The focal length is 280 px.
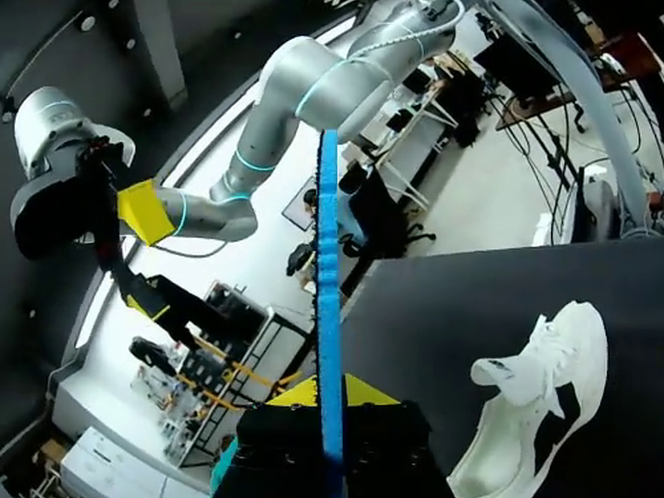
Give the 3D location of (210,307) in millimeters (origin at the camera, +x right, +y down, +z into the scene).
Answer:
(-1029, 481, 2178)

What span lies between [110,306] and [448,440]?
149.46 inches

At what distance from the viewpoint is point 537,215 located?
146.2 centimetres

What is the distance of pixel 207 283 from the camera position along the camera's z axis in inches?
118.32

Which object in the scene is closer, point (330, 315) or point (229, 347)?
point (330, 315)

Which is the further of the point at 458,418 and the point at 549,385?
the point at 458,418

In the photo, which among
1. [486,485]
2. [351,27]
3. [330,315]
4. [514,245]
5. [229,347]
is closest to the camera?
[330,315]

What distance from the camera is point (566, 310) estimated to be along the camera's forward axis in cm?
25.5

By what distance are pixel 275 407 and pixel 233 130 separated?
12.099 feet

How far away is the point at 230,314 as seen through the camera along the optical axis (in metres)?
2.672

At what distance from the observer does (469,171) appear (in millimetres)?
2710

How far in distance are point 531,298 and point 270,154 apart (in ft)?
1.732

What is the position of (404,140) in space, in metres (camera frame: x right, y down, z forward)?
(1.041, -1.595, 3.776)

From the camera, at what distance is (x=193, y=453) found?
2.639 metres

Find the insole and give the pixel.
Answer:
(328, 249)

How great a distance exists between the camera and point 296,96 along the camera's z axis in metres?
0.368

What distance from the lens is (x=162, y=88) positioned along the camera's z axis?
78.71 inches

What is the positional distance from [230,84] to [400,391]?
3503 mm
